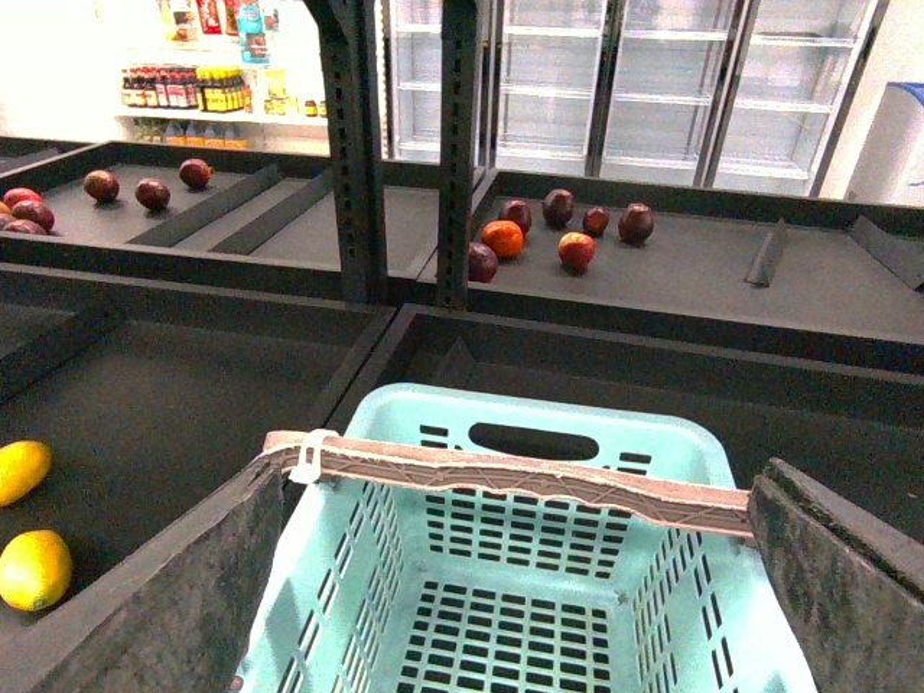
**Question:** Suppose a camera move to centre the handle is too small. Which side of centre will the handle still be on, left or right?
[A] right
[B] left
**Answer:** [A]

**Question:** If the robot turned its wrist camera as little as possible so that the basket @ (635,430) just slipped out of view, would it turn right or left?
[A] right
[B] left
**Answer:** [B]

